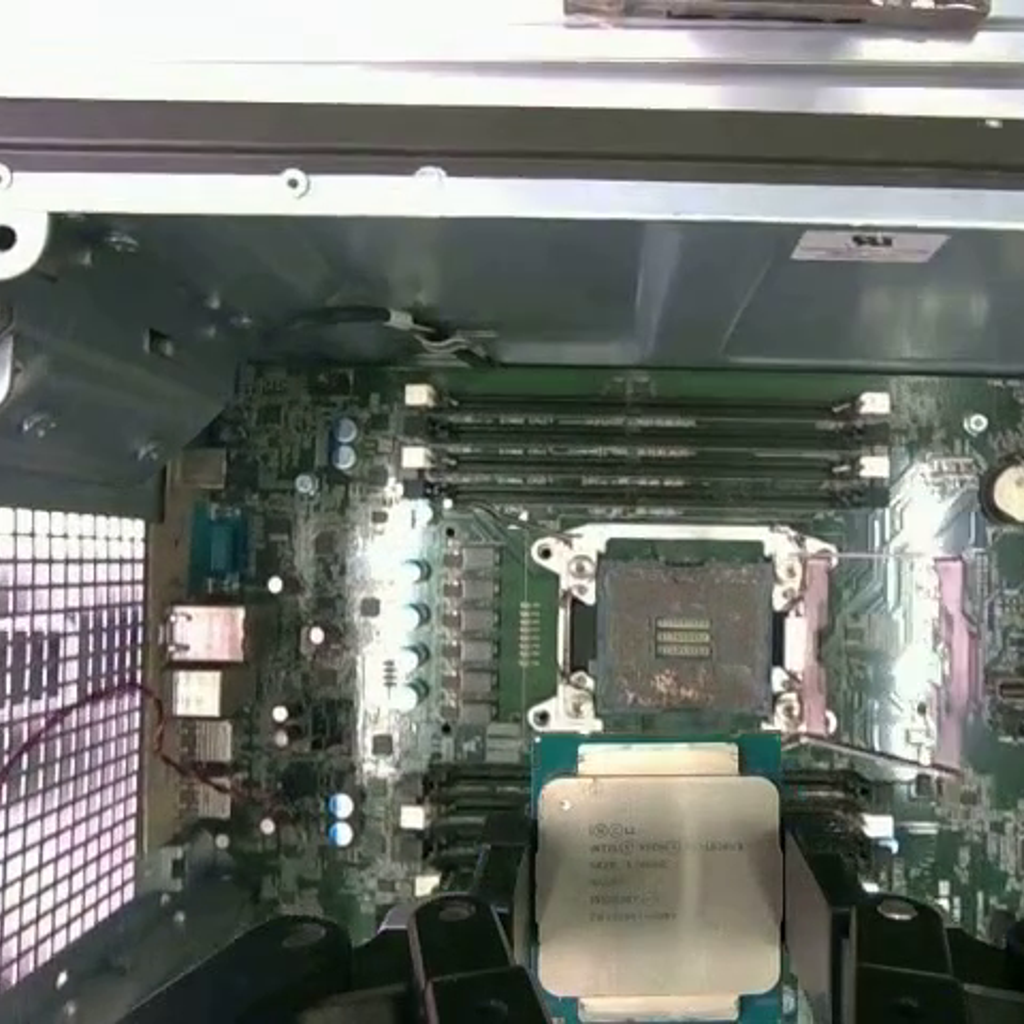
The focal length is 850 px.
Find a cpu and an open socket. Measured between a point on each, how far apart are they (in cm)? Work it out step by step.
Cpu: at (651, 875), depth ~ 14.3 cm
Open socket: at (677, 632), depth ~ 28.4 cm
Difference across the image ~ 2.8 cm
Depth difference = 28.4 - 14.3 = 14.1 cm
Total distance = sqrt(difference across the image**2 + depth difference**2) = sqrt(2.8**2 + 14.1**2) = 14.4 cm
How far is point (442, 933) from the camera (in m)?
0.10
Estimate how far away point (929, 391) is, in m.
0.29
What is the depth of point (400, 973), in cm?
9.9
